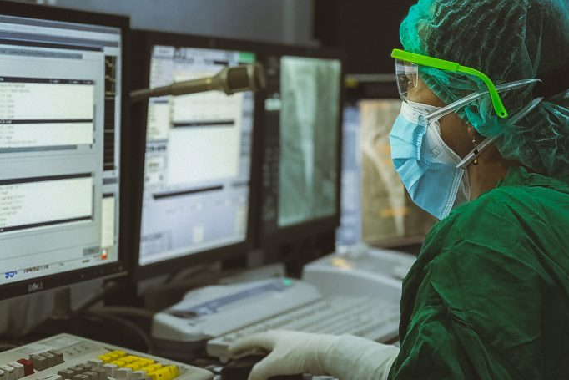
> Give an estimate of the distance between the green safety glasses at [421, 60] and the surface at [409, 215]. Answer in m.
1.04 m
> Depth estimate for the blue face mask at [434, 154], please. Answer in m.
1.73 m
> what depth is the gooseneck microphone at
Answer in m.
1.84 m
> Next: the green surgical cap or the computer keyboard at [324, 321], which is closer to the camera?
the green surgical cap
